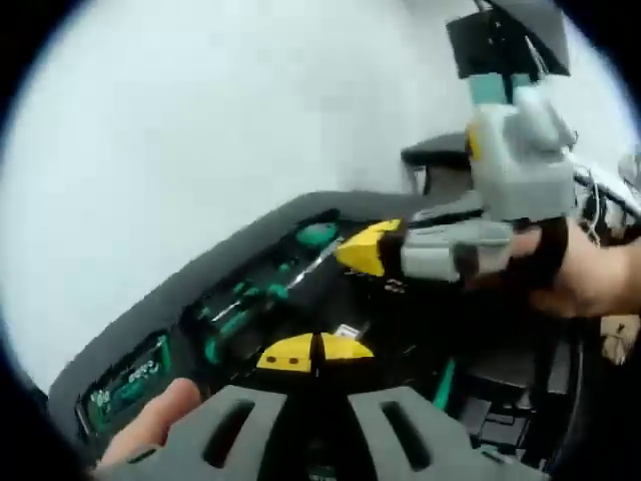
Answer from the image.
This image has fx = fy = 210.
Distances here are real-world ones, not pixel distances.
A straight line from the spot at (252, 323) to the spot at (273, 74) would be 61.5 cm long.
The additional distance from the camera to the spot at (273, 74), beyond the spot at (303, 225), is 12.5 cm.
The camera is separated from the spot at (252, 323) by 18.6 cm.
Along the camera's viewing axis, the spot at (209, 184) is 43.1 cm out.
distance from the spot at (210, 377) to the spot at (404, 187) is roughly 117.5 cm
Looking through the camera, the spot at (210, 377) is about 13.3 cm away.
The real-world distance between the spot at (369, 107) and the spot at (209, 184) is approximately 70.6 cm.
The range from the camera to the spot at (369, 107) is 75.7 cm.
